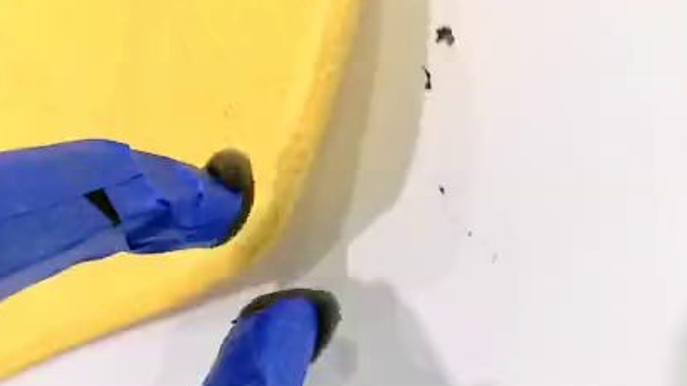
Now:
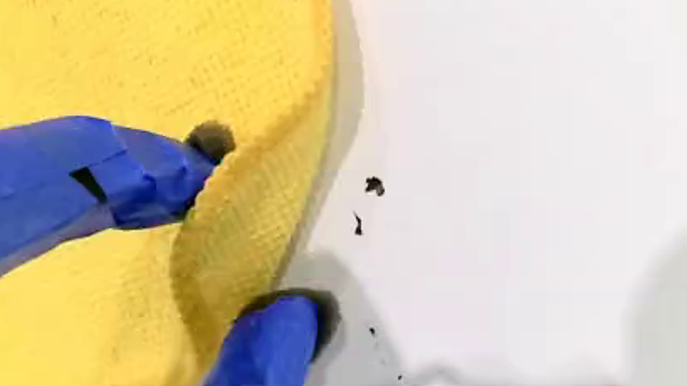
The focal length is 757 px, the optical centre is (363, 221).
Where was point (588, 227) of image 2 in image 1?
[661, 59]
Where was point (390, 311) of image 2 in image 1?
[460, 168]
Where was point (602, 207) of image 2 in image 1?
[675, 37]
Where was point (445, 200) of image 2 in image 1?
[516, 49]
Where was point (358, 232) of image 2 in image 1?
[428, 92]
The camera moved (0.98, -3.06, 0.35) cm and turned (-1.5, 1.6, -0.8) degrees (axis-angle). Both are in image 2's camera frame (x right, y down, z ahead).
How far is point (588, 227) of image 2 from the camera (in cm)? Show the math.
Match in image 1: (661, 59)
Lens distortion: small
Corrected for the turn = (661, 59) rotated by (1.5, -1.6, 0.8) degrees = (641, 44)
Shift in y = 44 − 227 = -183 px
Pixels from centre = 44 − 221 = -177 px
Depth = (focal length × move down − pixels from centre × move ahead) / shift = (757 × (-3.06) − (-177) × 0.35) / (-183) = (-2316.42 − (-61.95)) / (-183) = -2254.47 / (-183) = 12.3 cm
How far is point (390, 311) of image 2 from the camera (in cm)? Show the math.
Match in image 1: (460, 168)
Lens distortion: small
Corrected for the turn = (460, 168) rotated by (1.5, -1.6, 0.8) degrees = (440, 149)
Shift in y = 149 − 311 = -162 px
Pixels from centre = 149 − 221 = -72 px
Depth = (focal length × move down − pixels from centre × move ahead) / shift = (757 × (-3.06) − (-72) × 0.35) / (-162) = (-2316.42 − (-25.2)) / (-162) = -2291.22 / (-162) = 14.1 cm
